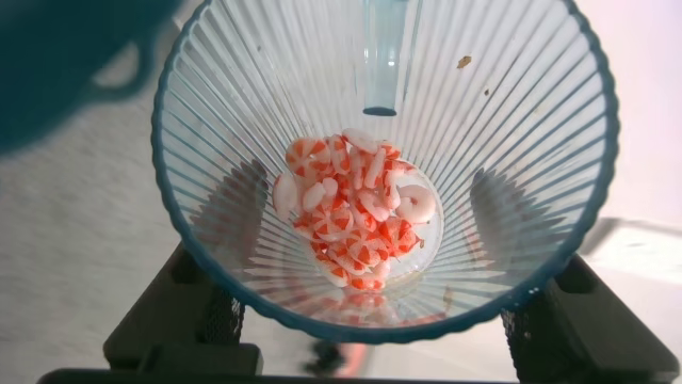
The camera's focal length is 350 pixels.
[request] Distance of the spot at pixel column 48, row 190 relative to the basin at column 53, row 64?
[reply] 87 millimeters
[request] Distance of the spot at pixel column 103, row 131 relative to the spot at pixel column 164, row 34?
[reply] 94 millimeters
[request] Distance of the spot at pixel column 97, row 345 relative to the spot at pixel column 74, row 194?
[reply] 132 millimeters
